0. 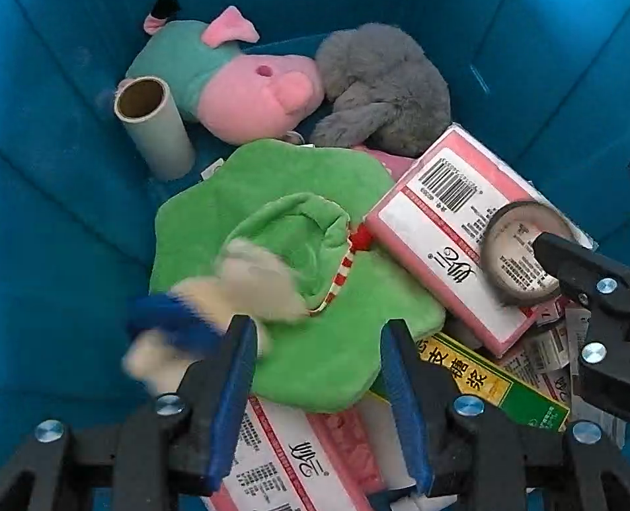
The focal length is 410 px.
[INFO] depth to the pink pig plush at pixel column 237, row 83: 28.8 centimetres
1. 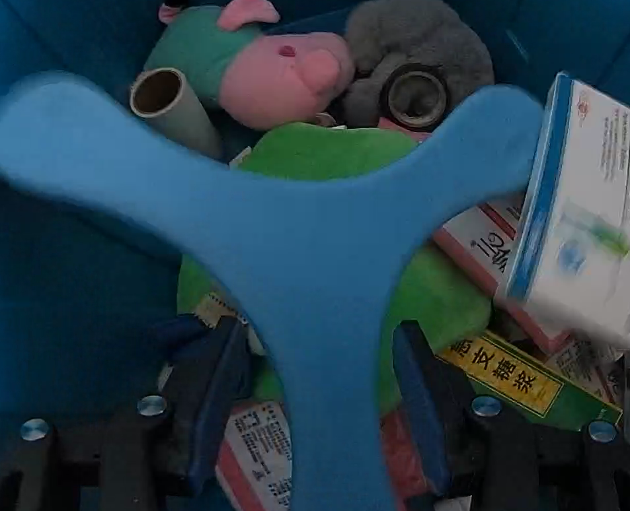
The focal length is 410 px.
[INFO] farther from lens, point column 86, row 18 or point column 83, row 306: Point column 86, row 18
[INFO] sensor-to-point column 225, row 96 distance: 28.0 centimetres
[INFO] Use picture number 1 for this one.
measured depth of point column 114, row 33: 25.2 centimetres
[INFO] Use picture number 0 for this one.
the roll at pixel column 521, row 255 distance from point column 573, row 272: 7.5 centimetres
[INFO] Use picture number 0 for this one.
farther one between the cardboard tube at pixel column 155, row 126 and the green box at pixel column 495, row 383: The cardboard tube
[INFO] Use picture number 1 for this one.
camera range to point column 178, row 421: 7.3 centimetres
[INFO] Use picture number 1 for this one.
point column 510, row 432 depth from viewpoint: 6.4 centimetres
